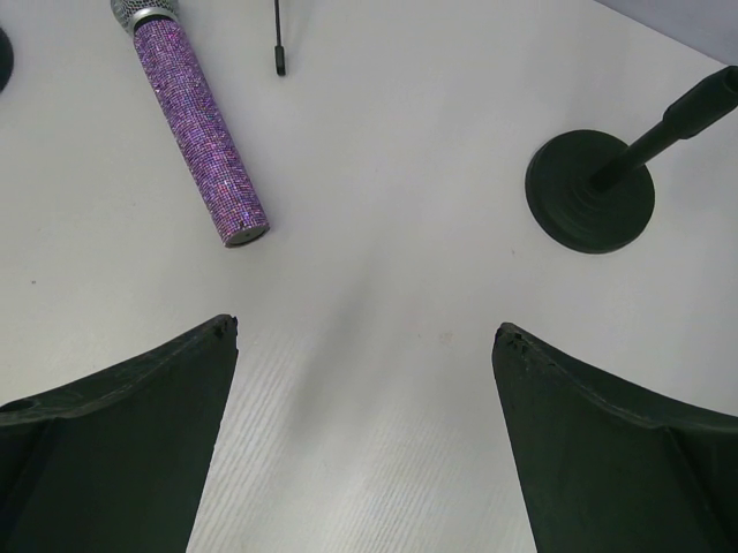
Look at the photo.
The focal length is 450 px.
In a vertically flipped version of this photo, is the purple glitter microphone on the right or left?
left

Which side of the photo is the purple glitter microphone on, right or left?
left

